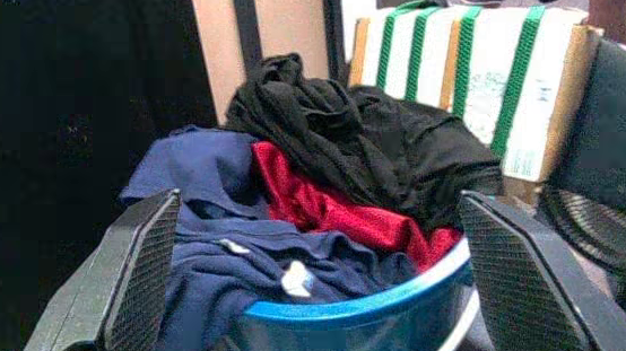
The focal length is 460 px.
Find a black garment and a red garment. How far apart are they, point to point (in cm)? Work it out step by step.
Black garment: at (402, 156), depth ≈ 45.1 cm
Red garment: at (312, 207), depth ≈ 43.7 cm
Difference in the image plane ≈ 10.2 cm
Depth difference = 45.1 − 43.7 = 1.4 cm
Total distance = √(difference in the image plane² + depth difference²) = √(10.2² + 1.4²) = 10.3 cm
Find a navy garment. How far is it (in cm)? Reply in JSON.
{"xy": [234, 254], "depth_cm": 33.6}
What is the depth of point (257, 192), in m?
0.45
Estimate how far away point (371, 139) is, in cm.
46.0
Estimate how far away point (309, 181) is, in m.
0.44
